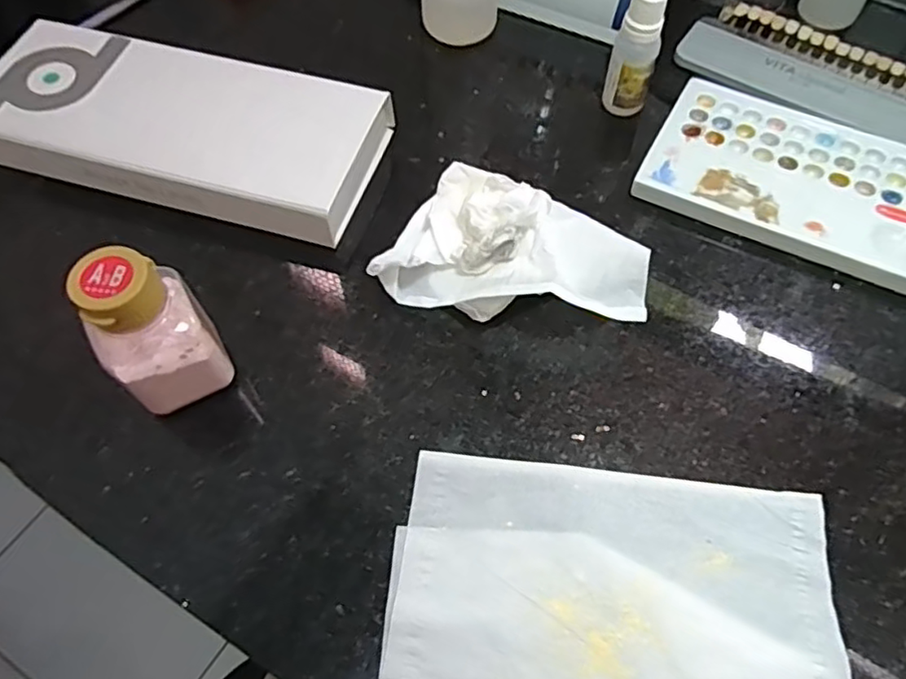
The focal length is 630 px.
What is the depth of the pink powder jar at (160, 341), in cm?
26.1
